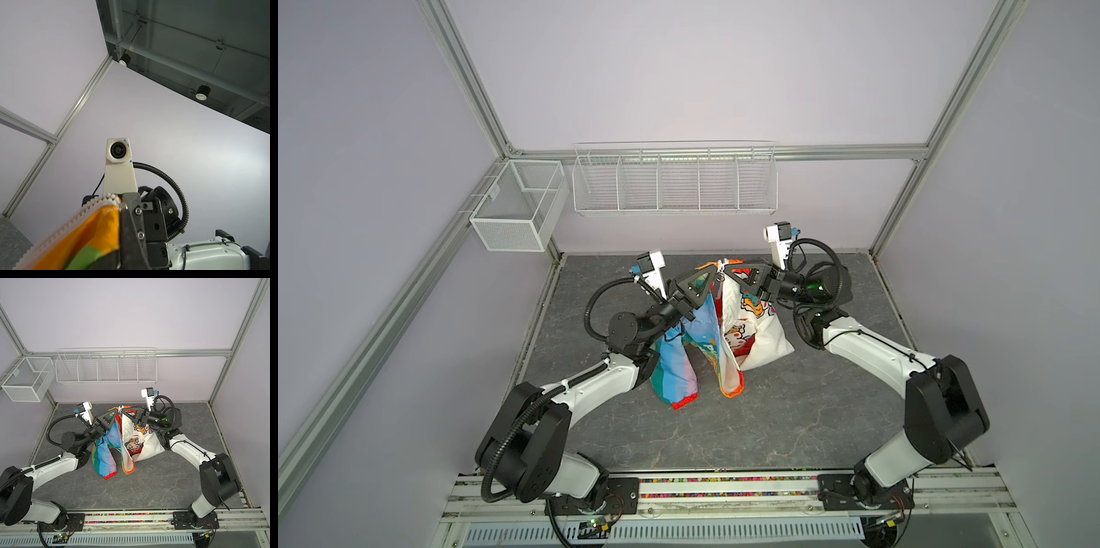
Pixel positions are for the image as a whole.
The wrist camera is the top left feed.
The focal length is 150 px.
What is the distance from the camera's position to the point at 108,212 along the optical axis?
8.1 cm

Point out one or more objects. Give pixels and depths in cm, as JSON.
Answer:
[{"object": "white zipper", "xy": [83, 215], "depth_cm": 8.1}]

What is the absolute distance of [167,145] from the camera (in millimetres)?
782

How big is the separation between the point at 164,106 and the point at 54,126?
0.58m

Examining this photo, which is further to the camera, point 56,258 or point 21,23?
point 21,23

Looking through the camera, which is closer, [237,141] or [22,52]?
[22,52]

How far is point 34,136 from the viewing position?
63.4cm

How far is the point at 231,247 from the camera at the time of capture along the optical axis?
0.33 metres

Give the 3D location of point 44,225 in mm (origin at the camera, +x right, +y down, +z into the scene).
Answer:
(-421, 394, 659)

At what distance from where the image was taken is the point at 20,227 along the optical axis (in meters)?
0.65

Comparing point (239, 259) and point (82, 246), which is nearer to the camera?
point (82, 246)

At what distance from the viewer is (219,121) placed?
823mm

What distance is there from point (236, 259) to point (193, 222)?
1.319ft

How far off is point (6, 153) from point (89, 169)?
356 millimetres

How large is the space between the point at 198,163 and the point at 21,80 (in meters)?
0.80

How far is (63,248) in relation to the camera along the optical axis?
0.07 metres

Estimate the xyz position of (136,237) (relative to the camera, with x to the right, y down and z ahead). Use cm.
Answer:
(0.0, 4.4, 7.1)

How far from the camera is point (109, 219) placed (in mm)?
76
